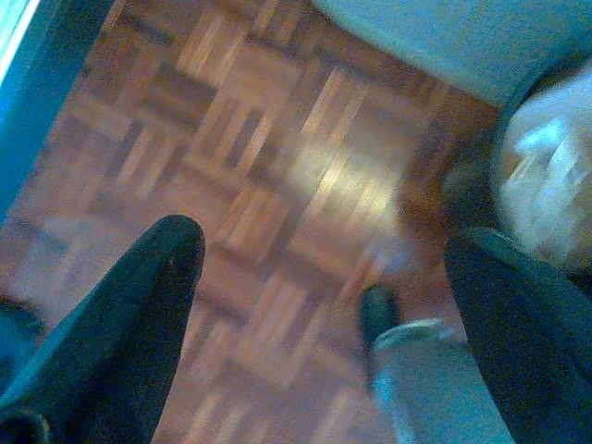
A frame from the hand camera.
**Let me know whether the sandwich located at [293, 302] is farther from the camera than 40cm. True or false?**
I can't see the sandwich here.

